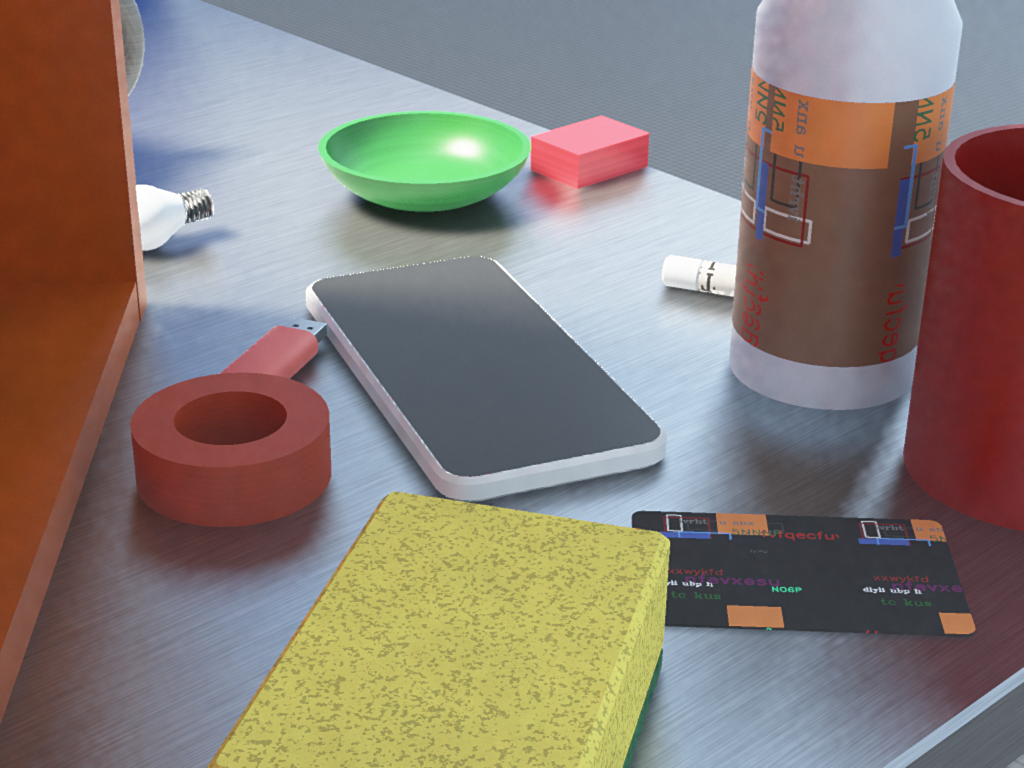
how far between the phone near <482, 379> and the bulb near <169, 212>
Approximately 0.165 m.
Is it the case that the card near <810, 574> lies farther from the camera than the bulb near <169, 212>?
No.
Figure out whether point <11, 134> or point <501, 96> is nearer the camera.
Point <11, 134>, I think.
Checking: how far is point <916, 285> from the card near <810, 574>?
Around 0.119 m.
If I'm looking through this camera, how far away is the phone near <482, 379>?
The depth is 0.541 m.
Roughly how far is point <638, 530> from point <611, 32> in the actual scene?
The distance is about 3.957 m.
Point <916, 285>: less than 0.93 m from camera?
Yes.
